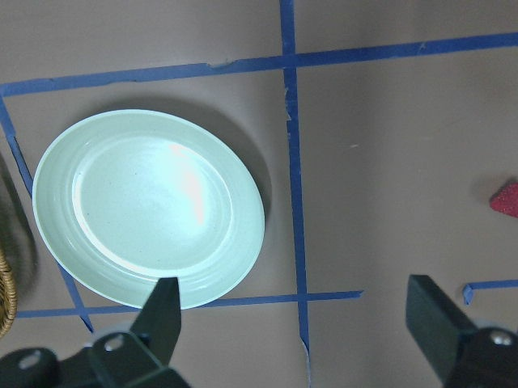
The plate near (142, 198): still ahead of the fingertips after they advance 29 cm in the direction they face?
Nope
sideways offset the plate near (142, 198) vs gripper
Measure in centimetres.
12.4 to the left
